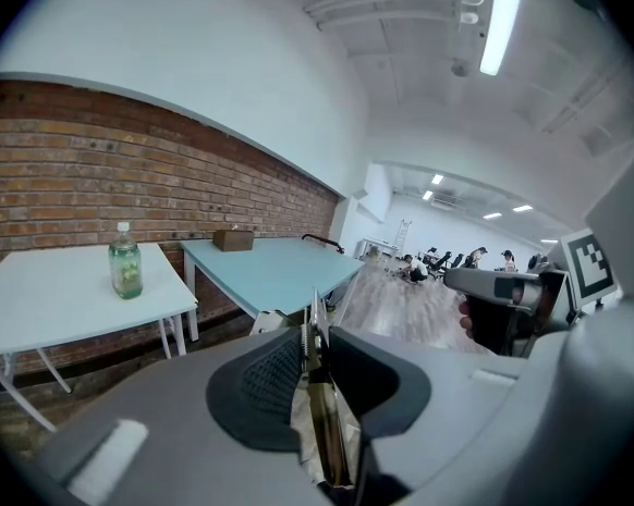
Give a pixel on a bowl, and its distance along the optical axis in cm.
not visible

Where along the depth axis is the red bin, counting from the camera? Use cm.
not in frame

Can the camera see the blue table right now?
yes

